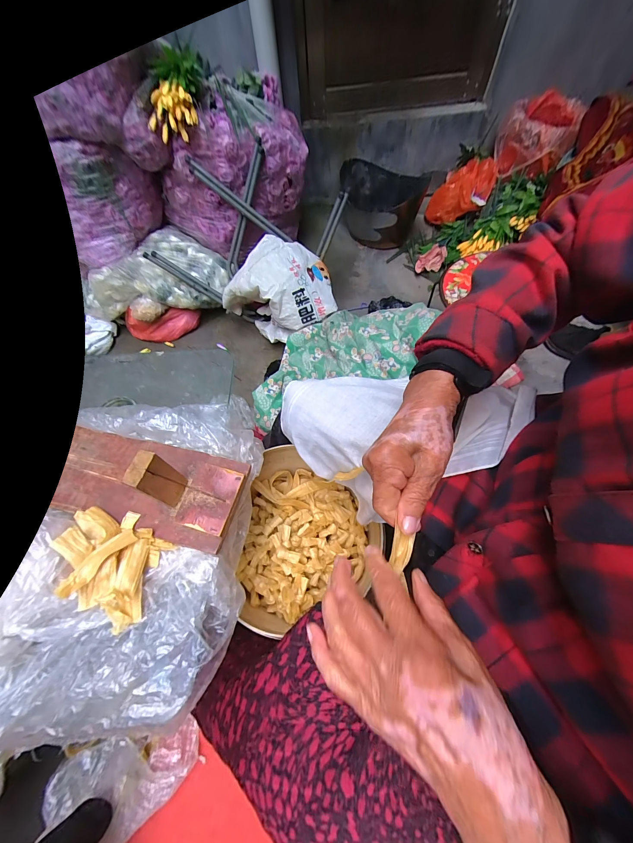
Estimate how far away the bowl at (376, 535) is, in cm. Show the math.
Endpoints: (279, 446), (279, 639)
Physical size ≈ 35.7 cm
Apparent size = 639 - 446 = 193 px
Focal length ≈ 300 px
Distance from the camera = focal length × physical size / apparent size = 300 × 35.7 / 193 = 55.5 cm
